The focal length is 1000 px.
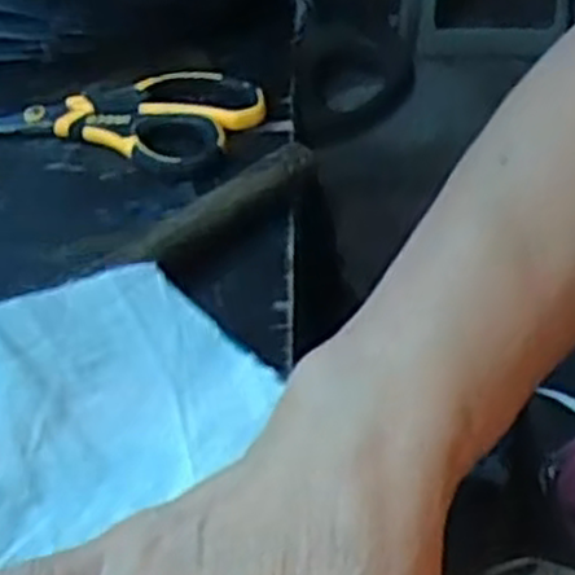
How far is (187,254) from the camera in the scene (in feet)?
1.44

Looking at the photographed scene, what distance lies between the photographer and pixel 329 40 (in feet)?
5.88

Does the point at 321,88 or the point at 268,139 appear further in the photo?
the point at 321,88

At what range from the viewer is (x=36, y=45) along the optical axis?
22.14 inches

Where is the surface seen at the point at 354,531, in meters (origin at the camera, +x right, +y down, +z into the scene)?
(0.017, 0.063, 0.271)

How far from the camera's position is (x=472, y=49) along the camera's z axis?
5.996 feet

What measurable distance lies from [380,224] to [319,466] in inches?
57.26

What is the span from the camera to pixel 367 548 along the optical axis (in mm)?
270

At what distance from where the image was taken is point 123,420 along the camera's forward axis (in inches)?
13.59

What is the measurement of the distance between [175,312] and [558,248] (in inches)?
5.51

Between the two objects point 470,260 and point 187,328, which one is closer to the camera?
point 470,260

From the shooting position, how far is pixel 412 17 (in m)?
1.83

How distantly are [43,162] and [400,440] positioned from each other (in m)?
0.30

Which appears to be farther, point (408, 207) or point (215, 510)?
point (408, 207)

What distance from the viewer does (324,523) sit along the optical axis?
273 mm

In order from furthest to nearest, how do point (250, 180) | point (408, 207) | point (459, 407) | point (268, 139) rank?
point (408, 207) > point (268, 139) > point (250, 180) > point (459, 407)

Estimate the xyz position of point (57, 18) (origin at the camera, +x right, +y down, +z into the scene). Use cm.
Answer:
(-13.1, -15.3, 55.2)

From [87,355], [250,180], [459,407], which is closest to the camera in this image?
[459,407]

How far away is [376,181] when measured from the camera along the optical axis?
1656mm

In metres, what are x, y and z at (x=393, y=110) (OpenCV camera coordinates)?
(0.185, -0.309, 1.744)

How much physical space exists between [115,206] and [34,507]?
0.19m

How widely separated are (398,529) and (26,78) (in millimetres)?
394

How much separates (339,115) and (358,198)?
0.16 m
